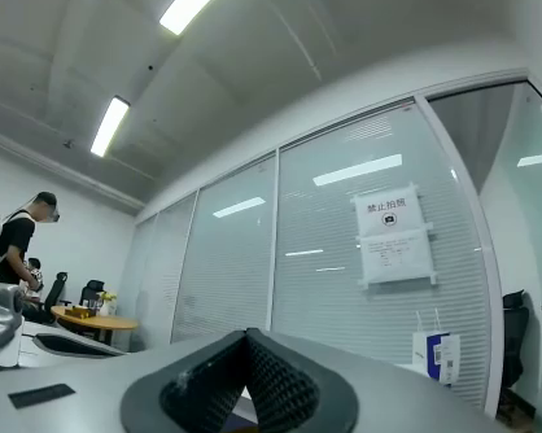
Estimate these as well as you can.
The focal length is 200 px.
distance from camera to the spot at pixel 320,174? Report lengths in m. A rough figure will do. Estimated at 1.2 metres.
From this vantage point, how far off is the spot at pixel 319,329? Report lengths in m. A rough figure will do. That's 0.9 metres.
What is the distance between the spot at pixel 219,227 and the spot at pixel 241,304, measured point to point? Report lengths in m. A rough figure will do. Roughly 0.7 metres.
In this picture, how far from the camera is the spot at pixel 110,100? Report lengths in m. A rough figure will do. Depth: 2.2 metres.
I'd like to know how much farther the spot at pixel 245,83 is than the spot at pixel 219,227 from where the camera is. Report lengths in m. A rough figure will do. It's 0.6 metres farther away.
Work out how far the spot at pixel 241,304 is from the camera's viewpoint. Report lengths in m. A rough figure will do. About 1.2 metres from the camera.
